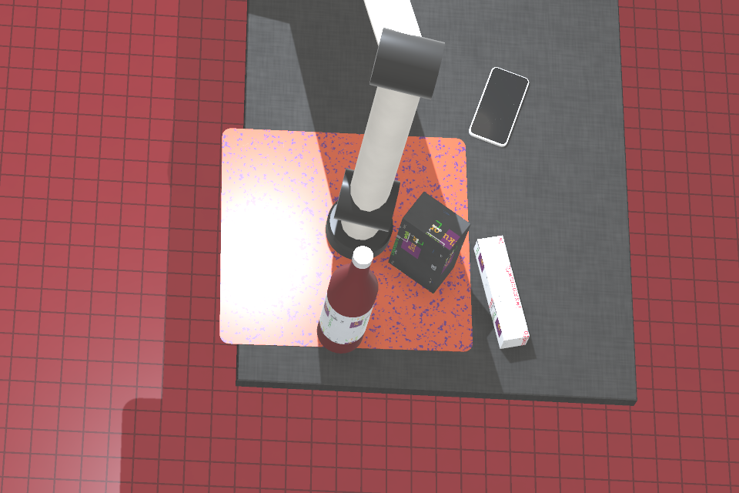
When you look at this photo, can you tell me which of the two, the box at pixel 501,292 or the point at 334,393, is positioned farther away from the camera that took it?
The point at 334,393
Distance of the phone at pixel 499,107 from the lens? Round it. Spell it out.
Three hundred ninety-three centimetres
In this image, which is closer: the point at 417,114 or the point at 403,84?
The point at 403,84
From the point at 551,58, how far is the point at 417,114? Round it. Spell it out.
Twenty-seven centimetres
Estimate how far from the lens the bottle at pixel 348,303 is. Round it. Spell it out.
Three hundred fifty-four centimetres
